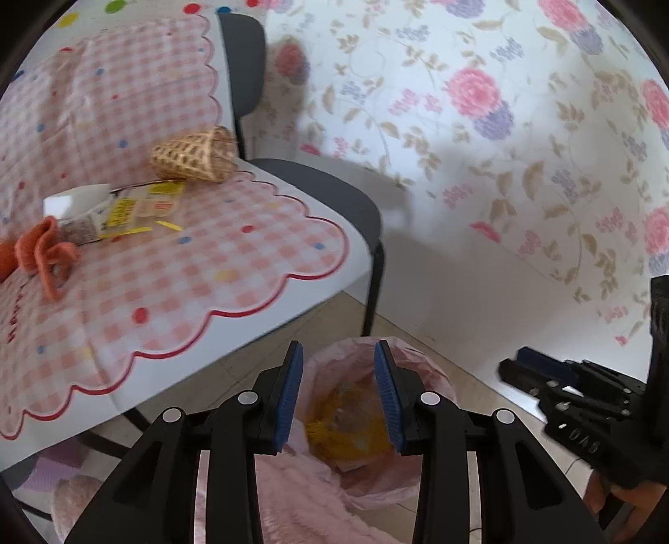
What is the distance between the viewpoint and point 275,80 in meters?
0.563

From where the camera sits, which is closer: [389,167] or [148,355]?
[148,355]

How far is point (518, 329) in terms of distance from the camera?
525mm

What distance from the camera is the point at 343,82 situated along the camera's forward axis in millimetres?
471

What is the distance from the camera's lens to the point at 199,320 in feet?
0.602

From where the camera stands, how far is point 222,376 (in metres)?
0.594

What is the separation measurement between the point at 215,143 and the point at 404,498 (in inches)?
22.10

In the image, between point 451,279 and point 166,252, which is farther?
point 451,279

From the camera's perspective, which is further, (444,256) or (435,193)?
(444,256)

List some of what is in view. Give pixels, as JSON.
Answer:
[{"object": "white carton", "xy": [80, 205]}]

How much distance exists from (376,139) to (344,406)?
1.883ft

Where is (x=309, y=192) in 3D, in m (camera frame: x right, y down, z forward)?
(-0.037, -0.128, 0.338)

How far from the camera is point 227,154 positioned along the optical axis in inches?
13.49

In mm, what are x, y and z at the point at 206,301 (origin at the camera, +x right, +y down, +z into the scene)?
(-107, 14, 194)

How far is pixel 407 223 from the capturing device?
1.935 feet

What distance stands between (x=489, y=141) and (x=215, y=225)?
49.0 cm

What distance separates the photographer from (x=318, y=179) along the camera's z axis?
0.375 meters

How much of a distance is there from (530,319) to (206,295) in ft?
2.143
